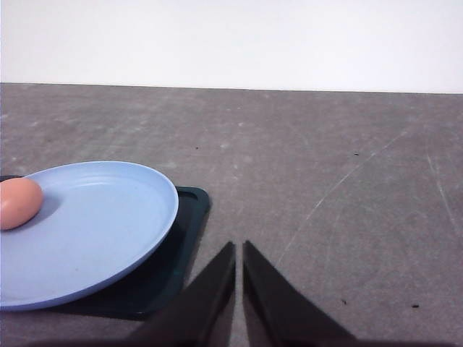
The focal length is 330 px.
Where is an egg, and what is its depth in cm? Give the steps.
Position in the image: (17, 203)
Opposite edges: (21, 176), (21, 225)
Span in pixels = 225 - 176 = 49 px
Physical span ≈ 4.9 cm
Distance from the camera = focal length · physical span / span in pixels = 330 · 4.9 / 49 = 33.0 cm
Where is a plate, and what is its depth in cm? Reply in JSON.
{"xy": [108, 225], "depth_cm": 32.0}
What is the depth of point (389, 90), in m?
0.69
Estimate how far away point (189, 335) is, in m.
0.07
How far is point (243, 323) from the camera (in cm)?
23.9
